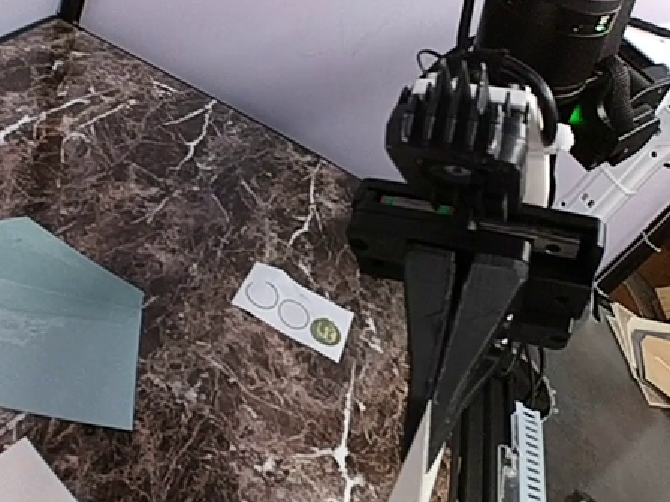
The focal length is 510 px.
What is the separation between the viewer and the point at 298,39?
0.693 meters

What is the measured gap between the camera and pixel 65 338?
35.5 centimetres

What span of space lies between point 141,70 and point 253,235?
0.320m

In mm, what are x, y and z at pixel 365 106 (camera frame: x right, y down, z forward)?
(44, -210, 729)

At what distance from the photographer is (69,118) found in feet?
1.717

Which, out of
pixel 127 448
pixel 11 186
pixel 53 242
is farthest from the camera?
pixel 11 186

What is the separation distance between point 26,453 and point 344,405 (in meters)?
0.270

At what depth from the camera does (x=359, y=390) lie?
0.465m

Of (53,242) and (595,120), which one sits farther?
(53,242)

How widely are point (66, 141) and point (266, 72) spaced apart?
33.4 cm

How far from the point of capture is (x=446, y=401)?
0.167 metres

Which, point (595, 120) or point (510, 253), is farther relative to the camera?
point (595, 120)

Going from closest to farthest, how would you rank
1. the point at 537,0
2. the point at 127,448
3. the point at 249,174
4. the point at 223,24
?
the point at 537,0, the point at 127,448, the point at 249,174, the point at 223,24

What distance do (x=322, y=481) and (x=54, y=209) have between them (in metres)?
0.341

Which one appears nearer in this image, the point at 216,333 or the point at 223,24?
the point at 216,333

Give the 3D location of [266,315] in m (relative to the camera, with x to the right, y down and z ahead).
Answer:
(-0.063, 0.060, 0.473)

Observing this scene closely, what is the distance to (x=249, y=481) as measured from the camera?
1.161ft

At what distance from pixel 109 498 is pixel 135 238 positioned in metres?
0.245

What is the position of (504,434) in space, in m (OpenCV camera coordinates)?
(0.181, 0.197, 0.508)

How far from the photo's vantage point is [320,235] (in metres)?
0.597

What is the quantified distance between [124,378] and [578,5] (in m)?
0.373

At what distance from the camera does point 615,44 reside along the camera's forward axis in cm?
21.1

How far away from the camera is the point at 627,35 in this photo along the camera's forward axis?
0.285 meters
